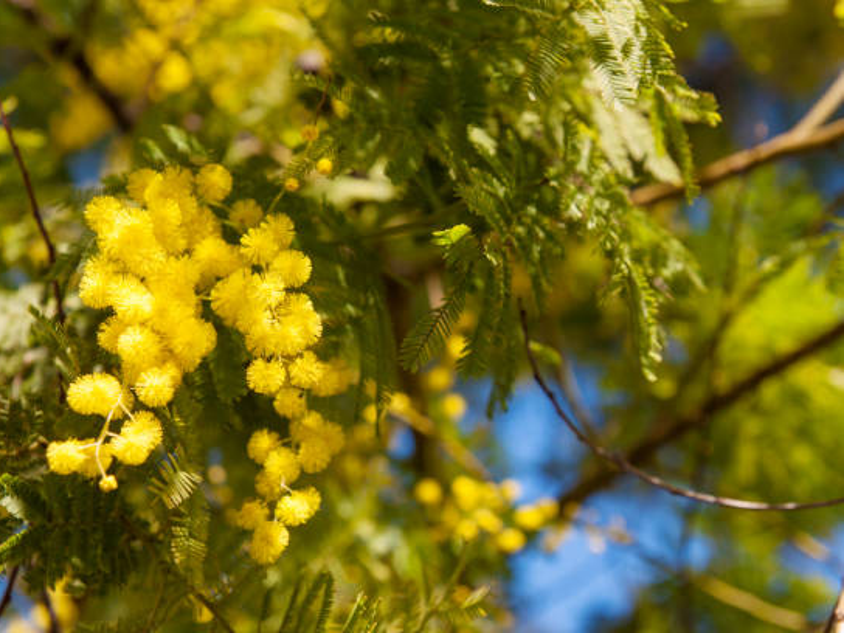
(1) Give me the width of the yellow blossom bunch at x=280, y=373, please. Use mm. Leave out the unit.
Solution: 16
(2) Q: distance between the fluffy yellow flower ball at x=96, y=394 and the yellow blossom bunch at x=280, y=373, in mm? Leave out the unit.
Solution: 29
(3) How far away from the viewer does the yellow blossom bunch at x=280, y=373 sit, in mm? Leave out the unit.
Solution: 182
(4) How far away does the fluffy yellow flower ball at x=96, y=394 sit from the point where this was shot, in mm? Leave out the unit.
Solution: 175
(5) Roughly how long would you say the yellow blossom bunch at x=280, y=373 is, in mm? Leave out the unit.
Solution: 57
